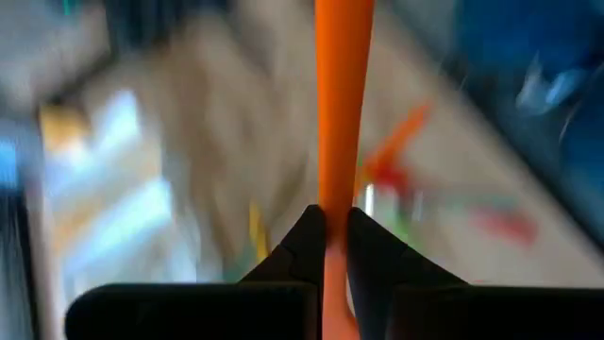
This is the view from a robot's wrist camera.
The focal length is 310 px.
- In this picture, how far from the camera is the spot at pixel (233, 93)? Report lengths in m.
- Close to 0.51 m.
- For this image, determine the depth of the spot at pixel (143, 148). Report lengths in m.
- The camera is 0.52 m from the spot at pixel (143, 148).
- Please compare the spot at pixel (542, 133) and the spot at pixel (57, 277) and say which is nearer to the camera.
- It's the spot at pixel (542, 133).
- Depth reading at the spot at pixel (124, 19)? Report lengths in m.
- Somewhere near 0.57 m.
